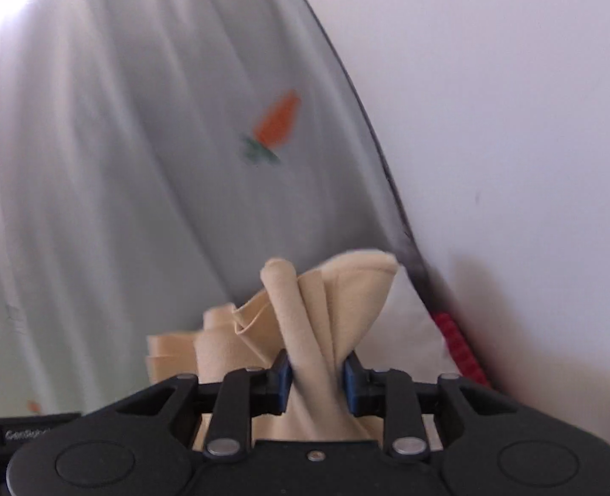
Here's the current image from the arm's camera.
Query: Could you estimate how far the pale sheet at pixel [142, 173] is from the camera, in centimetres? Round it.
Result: The camera is 28 centimetres from the pale sheet at pixel [142, 173].
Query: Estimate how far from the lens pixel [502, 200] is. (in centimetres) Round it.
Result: It's 13 centimetres away.
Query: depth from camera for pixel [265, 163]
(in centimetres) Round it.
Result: Its depth is about 30 centimetres.
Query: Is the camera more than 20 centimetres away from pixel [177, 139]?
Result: Yes
